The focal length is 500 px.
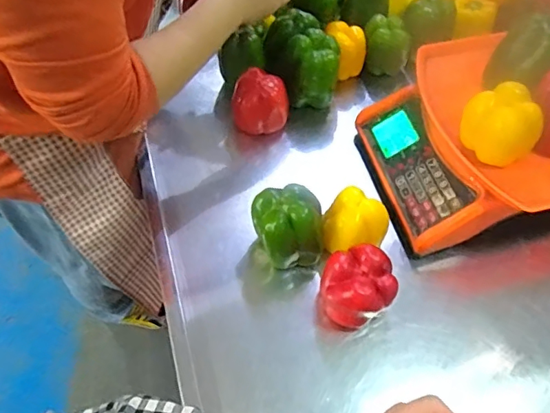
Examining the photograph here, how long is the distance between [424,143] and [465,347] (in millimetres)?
269

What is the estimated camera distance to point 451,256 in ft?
2.232

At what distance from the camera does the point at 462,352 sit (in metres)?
0.614

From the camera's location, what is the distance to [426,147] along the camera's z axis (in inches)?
27.35

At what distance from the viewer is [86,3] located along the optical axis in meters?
0.438

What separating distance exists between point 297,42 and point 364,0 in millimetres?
196

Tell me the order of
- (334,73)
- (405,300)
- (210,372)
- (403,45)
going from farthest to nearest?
(403,45)
(334,73)
(405,300)
(210,372)

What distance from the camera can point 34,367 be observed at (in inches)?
57.56

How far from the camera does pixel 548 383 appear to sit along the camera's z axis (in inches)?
23.55

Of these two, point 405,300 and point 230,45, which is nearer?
point 405,300

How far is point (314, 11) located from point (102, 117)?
420 millimetres

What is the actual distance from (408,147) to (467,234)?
143mm

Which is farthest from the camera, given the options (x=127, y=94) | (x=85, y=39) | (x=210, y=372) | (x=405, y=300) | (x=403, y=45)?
(x=403, y=45)

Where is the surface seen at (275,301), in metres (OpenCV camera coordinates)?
(0.000, 0.120, 0.650)

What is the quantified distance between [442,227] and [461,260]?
7.3 cm

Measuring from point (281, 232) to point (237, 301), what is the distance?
0.114 meters

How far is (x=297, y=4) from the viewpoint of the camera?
0.797 metres

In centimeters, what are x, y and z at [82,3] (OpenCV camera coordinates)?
(-17.2, -18.2, 43.4)

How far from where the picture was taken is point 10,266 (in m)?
1.594

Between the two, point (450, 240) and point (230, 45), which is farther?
point (230, 45)

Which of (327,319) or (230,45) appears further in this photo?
(230,45)

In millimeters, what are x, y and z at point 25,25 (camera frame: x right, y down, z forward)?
(-210, -152, 409)

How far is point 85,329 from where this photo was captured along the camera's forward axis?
145.7cm
